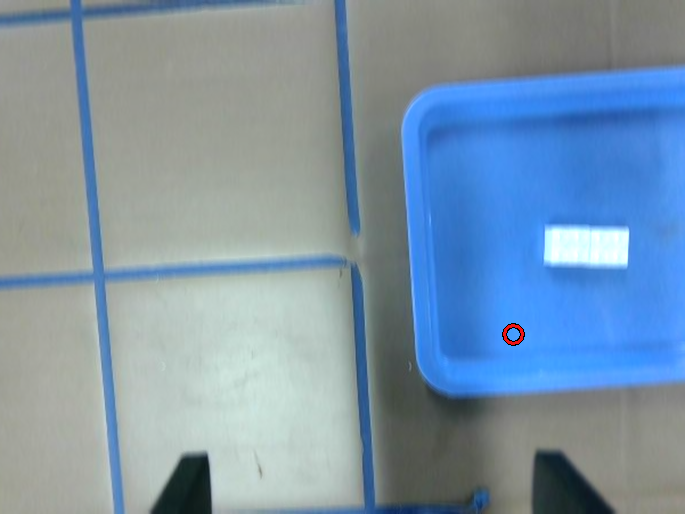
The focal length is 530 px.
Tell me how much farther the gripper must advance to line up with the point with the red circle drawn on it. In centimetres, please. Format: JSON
{"answer_cm": 33}
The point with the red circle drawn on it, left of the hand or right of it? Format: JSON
{"answer": "right"}
